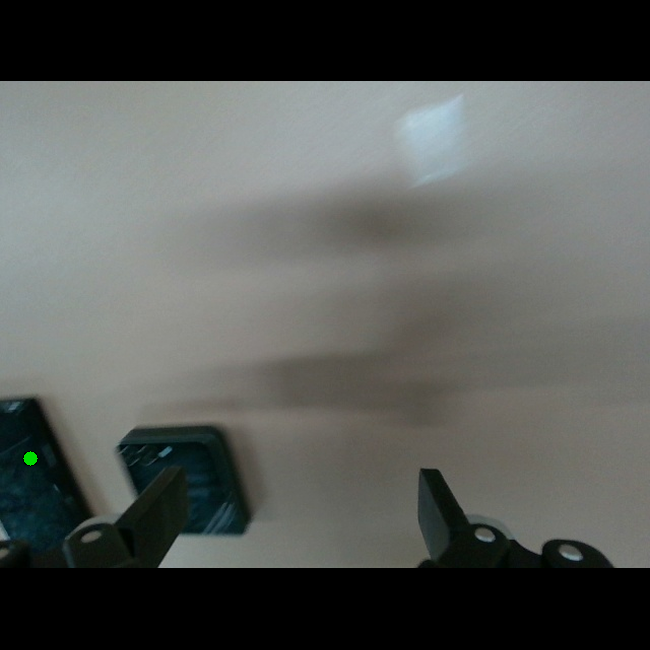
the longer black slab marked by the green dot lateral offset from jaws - 0.200 m to the left
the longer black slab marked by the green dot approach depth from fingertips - 0.108 m
